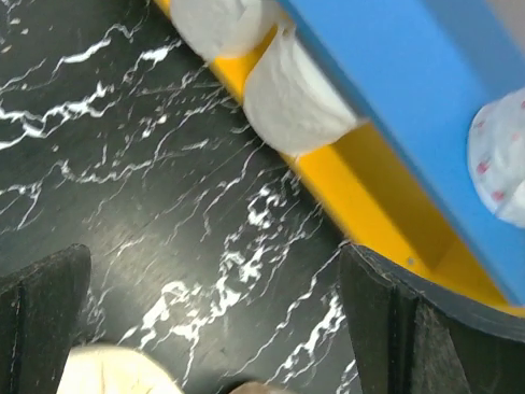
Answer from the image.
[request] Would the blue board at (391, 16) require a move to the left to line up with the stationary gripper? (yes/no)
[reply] Yes
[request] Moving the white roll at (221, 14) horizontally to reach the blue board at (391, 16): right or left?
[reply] right
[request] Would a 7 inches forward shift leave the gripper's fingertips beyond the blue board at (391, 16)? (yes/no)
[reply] No
